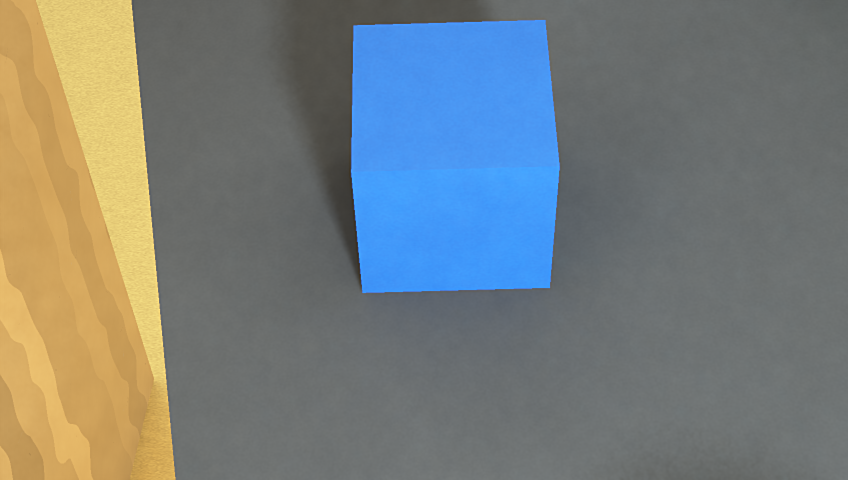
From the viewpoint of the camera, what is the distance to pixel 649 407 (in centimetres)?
32.2

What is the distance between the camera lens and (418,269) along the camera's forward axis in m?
0.336

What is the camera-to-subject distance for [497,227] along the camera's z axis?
12.76 inches

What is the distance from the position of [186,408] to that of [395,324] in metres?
0.051

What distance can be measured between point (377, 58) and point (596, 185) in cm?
6.8

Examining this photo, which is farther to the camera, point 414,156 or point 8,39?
point 8,39

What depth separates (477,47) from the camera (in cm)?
33.0

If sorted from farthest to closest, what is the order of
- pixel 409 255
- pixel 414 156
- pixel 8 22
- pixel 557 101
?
pixel 8 22, pixel 557 101, pixel 409 255, pixel 414 156

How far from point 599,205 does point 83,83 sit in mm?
1390

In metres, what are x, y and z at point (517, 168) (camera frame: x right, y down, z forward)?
(0.020, -0.015, 0.308)

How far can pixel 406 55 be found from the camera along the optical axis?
32.9 centimetres

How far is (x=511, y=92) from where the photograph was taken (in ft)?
1.053

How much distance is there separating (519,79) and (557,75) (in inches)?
2.48

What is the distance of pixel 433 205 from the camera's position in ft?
1.042

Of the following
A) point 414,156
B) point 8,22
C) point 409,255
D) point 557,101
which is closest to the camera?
point 414,156

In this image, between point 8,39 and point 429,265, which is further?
point 8,39

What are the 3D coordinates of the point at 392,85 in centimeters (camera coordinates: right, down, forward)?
(-0.7, -3.4, 32.3)

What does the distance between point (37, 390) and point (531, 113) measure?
0.839 metres

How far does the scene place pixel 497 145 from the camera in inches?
12.27

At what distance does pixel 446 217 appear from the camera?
1.053 ft

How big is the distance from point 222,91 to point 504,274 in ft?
0.317

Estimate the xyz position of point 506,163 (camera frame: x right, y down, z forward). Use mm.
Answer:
(17, -16, 309)

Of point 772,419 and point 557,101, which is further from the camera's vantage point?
point 557,101
